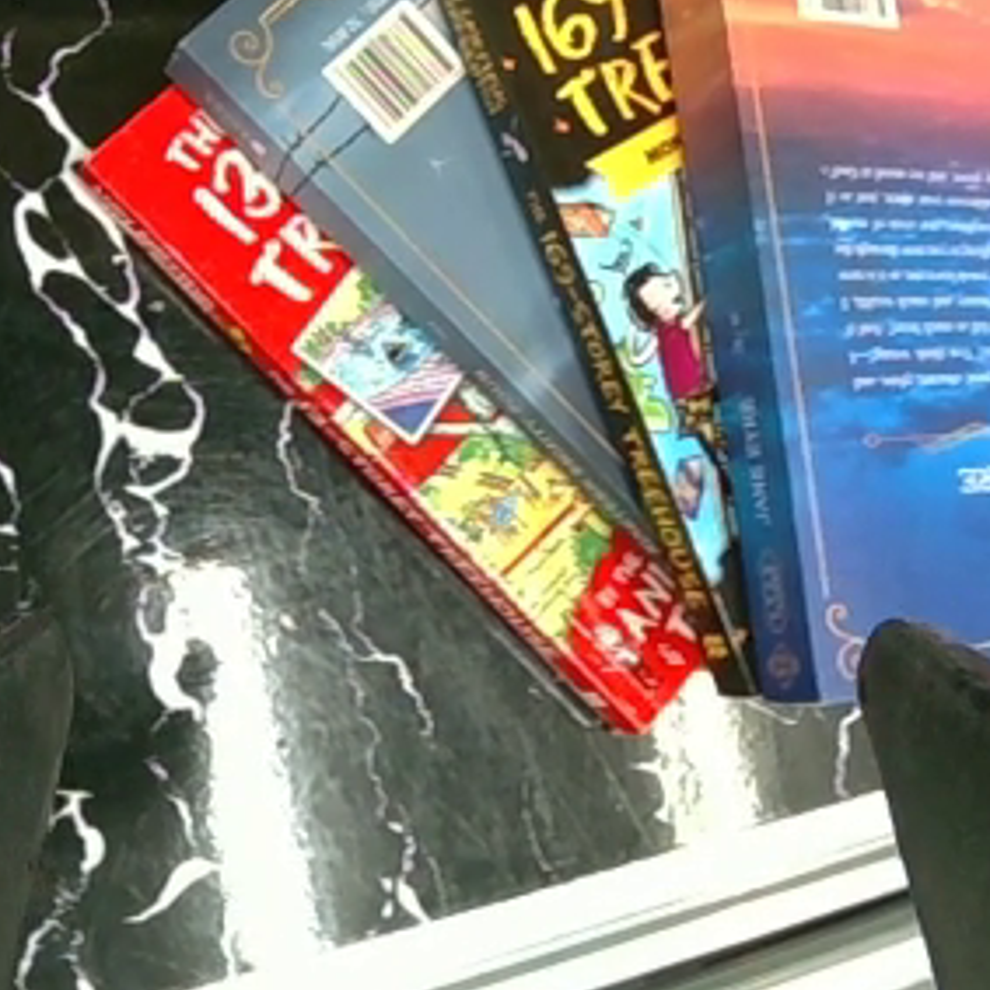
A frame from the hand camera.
Does the width of the red book seen at <501, 512> exceed 6 cm? (Y/N)
=> N
left or right: which way does the red book seen at <501, 512> go to reach the cover seen at <974, 414>?
=> Right
Reply with right or left: which side of the dark blue book seen at <330, 64> is the red book seen at <501, 512> on in the image?
=> Right
